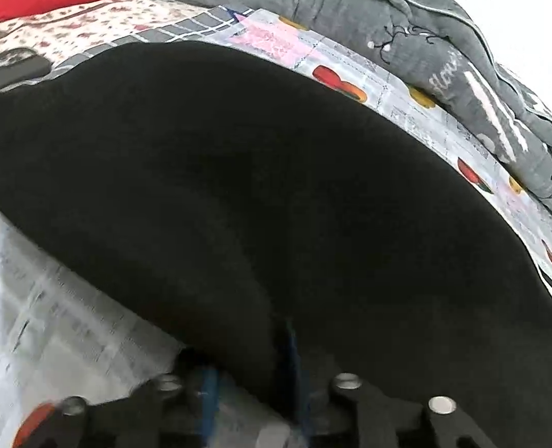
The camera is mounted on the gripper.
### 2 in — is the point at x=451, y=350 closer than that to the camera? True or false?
false

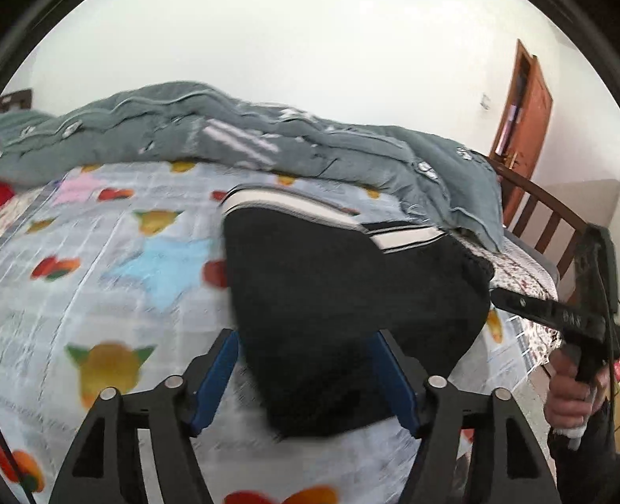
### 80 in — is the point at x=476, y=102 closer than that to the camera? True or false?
true

